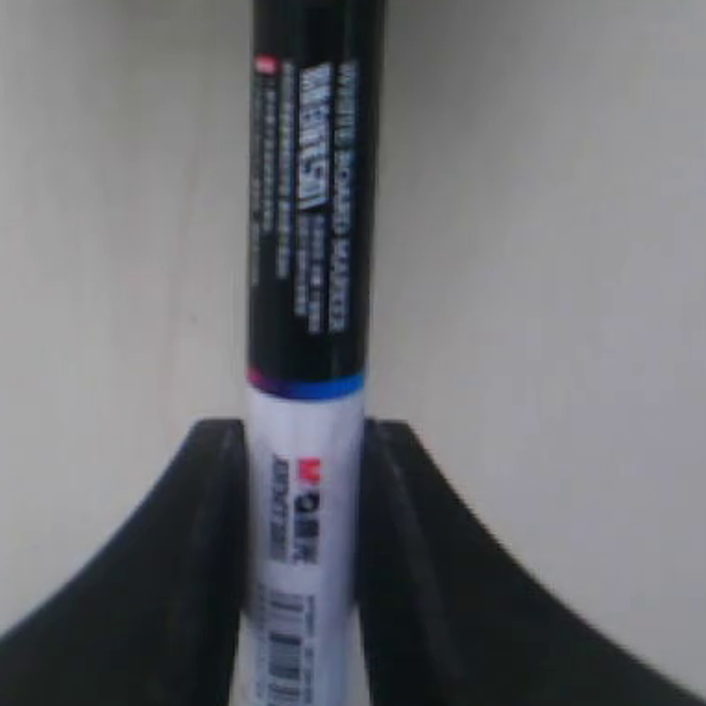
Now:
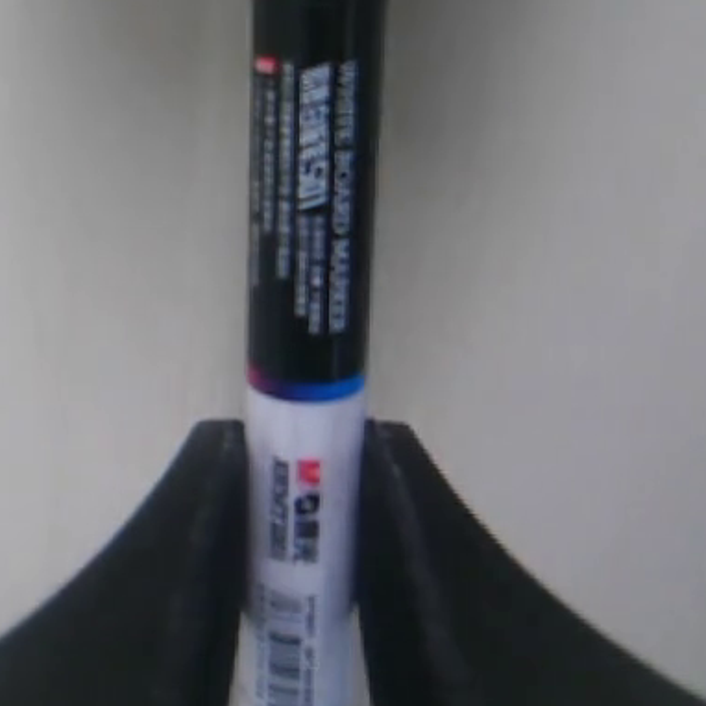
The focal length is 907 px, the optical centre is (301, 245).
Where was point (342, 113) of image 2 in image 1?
moved
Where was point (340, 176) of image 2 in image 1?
moved
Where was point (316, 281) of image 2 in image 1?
moved
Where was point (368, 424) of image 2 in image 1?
on the gripper
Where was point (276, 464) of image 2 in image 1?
moved
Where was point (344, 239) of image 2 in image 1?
moved
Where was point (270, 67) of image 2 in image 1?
moved
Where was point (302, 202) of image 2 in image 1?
moved
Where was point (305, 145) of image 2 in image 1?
moved
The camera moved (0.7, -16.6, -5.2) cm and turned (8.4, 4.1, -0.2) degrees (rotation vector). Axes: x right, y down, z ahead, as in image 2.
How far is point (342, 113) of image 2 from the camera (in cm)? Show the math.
Same point in image 1: it moved, so can't triangulate
Estimated depth ≈ 9.2 cm
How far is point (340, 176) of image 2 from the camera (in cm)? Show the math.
Same point in image 1: it moved, so can't triangulate
Estimated depth ≈ 9.4 cm
